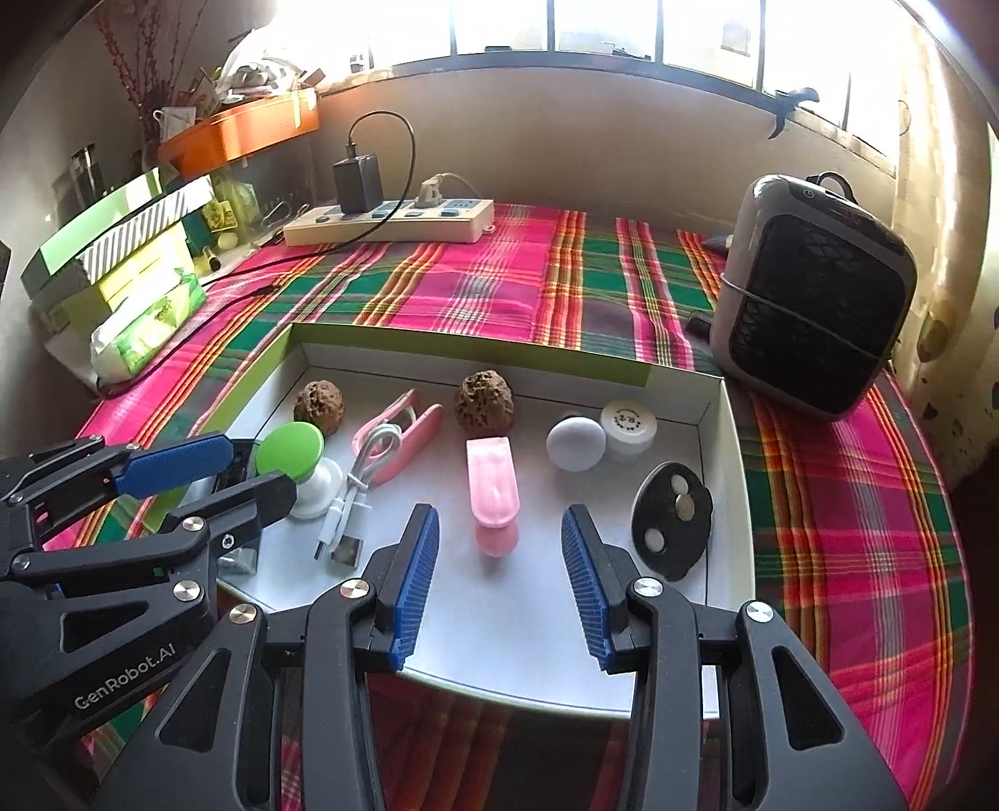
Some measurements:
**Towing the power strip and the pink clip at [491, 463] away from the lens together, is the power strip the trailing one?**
no

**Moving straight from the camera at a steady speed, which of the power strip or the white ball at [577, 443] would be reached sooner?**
the white ball

